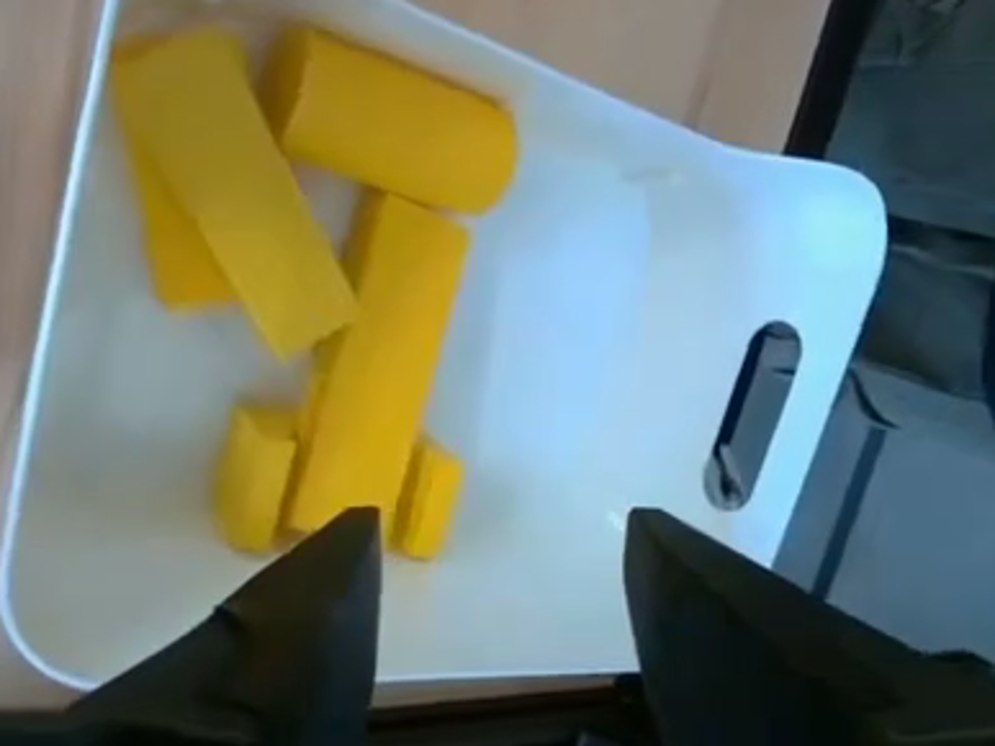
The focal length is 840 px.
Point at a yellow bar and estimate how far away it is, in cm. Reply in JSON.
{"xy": [410, 243], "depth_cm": 21.8}
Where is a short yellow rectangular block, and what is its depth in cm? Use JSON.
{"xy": [260, 441], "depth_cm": 21.2}
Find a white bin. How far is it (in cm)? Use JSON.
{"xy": [667, 240], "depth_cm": 26.9}
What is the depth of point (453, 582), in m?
0.229
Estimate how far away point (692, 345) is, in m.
0.263
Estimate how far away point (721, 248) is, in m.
0.252
